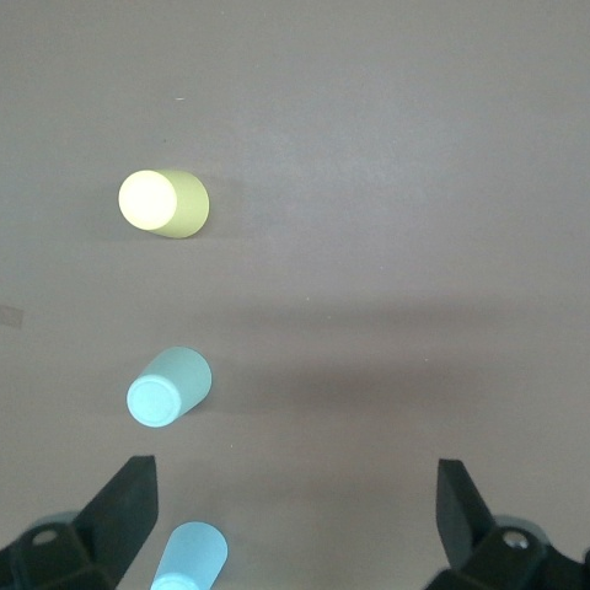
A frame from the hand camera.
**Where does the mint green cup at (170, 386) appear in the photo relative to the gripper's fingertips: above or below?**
above

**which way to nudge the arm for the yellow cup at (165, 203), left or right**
left

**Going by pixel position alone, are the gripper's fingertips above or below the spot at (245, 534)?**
above

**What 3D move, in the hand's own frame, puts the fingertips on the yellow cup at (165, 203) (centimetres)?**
14.7 centimetres left; 11.5 centimetres up; 30.5 centimetres forward

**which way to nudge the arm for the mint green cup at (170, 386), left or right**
left

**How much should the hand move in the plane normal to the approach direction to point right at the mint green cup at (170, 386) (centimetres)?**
15.2 centimetres left; 6.8 centimetres down

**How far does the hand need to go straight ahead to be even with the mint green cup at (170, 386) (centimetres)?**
31.3 centimetres

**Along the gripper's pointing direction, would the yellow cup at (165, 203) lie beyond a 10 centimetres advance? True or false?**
true

